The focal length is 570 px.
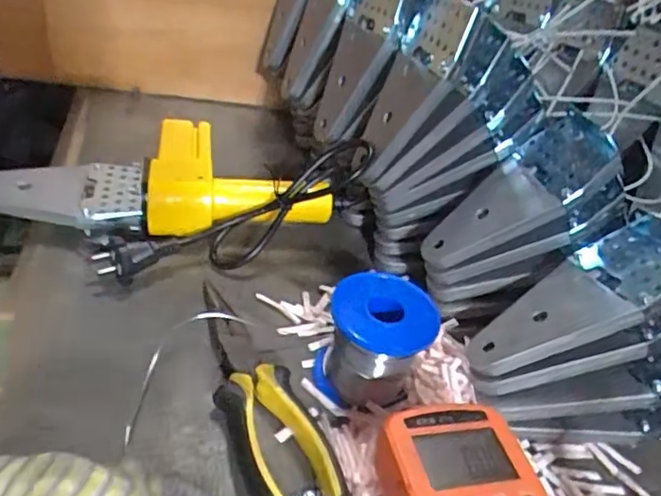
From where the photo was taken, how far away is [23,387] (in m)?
0.31

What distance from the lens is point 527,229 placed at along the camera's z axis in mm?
367

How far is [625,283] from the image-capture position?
33.9cm

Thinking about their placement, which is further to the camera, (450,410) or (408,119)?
(408,119)

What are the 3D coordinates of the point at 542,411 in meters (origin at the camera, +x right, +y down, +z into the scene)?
(0.125, 0.097, 0.343)

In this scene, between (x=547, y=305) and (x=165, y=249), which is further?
(x=165, y=249)

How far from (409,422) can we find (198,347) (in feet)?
0.46

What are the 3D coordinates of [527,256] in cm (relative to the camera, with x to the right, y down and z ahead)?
(12.9, 0.6, 38.1)

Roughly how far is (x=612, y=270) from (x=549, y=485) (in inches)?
5.18

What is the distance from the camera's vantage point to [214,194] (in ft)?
1.39

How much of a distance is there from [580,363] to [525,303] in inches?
1.87

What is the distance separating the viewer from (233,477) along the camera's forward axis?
0.30 meters

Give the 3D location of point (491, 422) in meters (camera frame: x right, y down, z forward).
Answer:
(0.078, 0.085, 0.282)

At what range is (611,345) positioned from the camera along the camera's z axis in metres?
0.33

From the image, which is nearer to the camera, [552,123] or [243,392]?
[243,392]

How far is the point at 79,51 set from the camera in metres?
0.64

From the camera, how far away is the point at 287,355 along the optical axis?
37.2 centimetres

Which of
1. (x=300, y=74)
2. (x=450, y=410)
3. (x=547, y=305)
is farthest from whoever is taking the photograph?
(x=300, y=74)

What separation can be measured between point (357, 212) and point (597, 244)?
191 mm

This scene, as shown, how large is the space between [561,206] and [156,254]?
10.31 inches

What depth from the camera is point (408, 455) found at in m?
0.26

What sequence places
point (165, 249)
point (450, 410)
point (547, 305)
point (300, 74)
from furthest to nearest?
1. point (300, 74)
2. point (165, 249)
3. point (547, 305)
4. point (450, 410)

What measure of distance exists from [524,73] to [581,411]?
0.22m
